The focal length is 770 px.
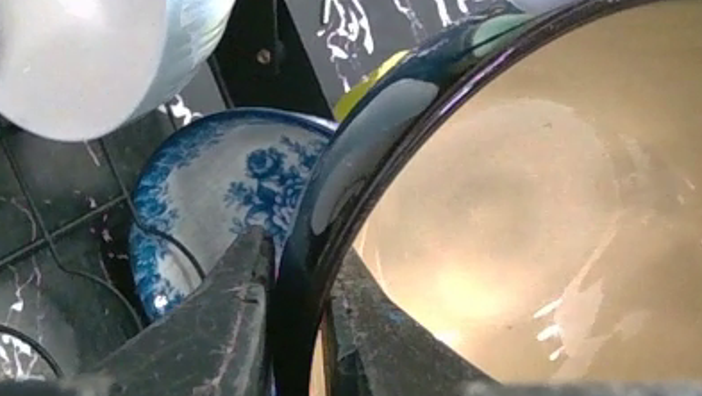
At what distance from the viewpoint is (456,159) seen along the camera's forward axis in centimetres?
14.8

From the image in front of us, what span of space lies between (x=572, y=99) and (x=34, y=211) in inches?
7.79

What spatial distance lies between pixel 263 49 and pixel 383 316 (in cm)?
20.4

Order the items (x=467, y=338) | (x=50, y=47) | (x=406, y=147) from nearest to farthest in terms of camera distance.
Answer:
(x=406, y=147) → (x=467, y=338) → (x=50, y=47)

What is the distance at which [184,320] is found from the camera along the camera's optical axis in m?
0.099

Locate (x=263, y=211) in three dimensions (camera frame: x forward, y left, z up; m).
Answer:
(0.275, 0.031, -0.005)

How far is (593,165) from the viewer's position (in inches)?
6.07

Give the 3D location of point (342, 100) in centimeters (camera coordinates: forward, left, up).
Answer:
(41.9, 0.5, 5.3)

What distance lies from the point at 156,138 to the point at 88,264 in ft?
0.208

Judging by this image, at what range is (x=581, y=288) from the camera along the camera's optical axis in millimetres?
167

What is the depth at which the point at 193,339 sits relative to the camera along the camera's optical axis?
0.302 ft

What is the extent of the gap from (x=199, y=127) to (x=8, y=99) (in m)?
0.062

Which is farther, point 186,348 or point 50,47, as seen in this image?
point 50,47

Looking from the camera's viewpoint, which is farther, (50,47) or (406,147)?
(50,47)

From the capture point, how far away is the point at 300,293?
0.116 meters

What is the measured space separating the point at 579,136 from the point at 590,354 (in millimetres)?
48

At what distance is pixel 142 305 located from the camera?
0.971ft

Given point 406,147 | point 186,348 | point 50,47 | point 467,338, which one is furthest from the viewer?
point 50,47

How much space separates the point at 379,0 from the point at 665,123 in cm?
35.1

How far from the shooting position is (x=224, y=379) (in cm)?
8.0

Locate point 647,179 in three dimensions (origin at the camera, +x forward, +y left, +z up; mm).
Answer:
(157, -59, 4)

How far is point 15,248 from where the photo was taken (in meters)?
0.260
